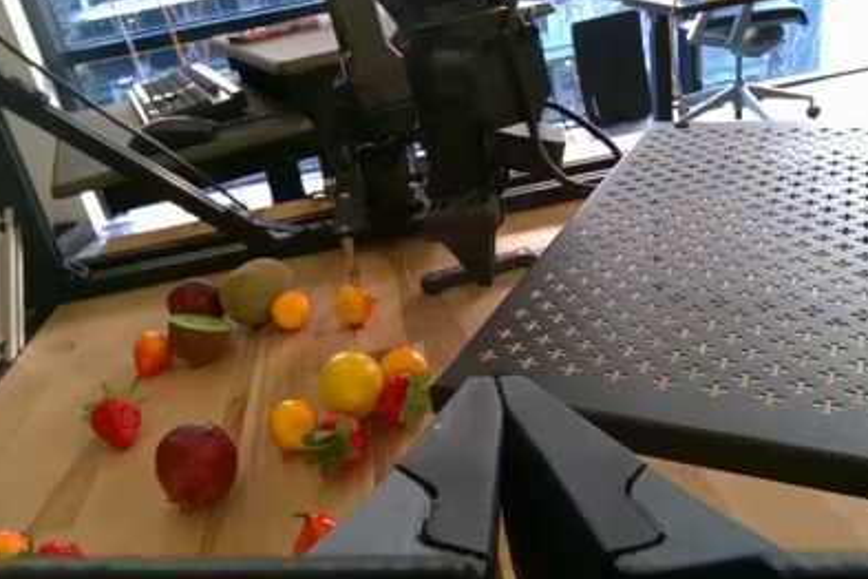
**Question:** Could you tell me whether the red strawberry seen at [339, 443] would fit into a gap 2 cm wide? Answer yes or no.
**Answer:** no

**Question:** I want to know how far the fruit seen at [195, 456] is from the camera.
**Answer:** 40.6 cm

